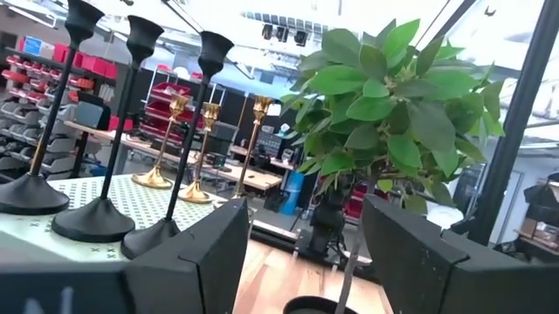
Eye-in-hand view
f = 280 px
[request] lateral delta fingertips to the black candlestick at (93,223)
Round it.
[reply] left by 18 centimetres
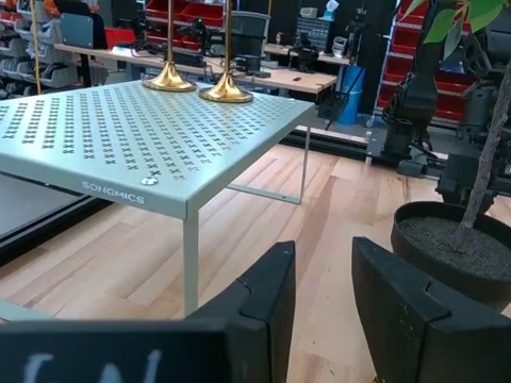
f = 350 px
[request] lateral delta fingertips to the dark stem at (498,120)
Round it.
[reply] right by 15 centimetres
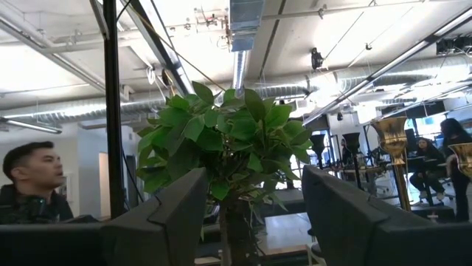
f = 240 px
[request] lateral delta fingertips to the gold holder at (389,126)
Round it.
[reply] right by 14 centimetres
